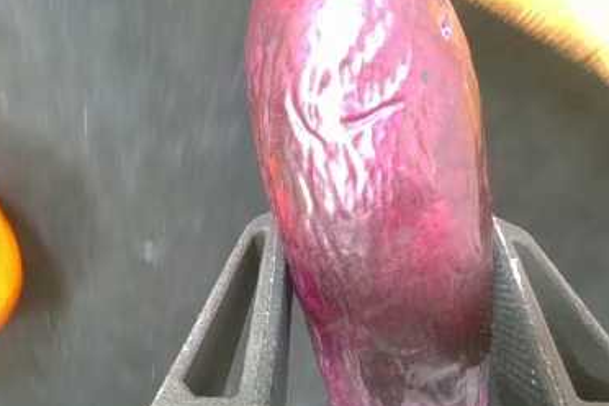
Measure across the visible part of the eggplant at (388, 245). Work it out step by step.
Actual size ~ 3.9 cm
Endpoints: (286, 256), (492, 234)
Apparent size = sqrt((492 - 286)**2 + (256 - 234)**2) = 207 px
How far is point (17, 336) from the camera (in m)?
0.21
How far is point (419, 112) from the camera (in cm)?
8.5
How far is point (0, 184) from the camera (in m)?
0.20
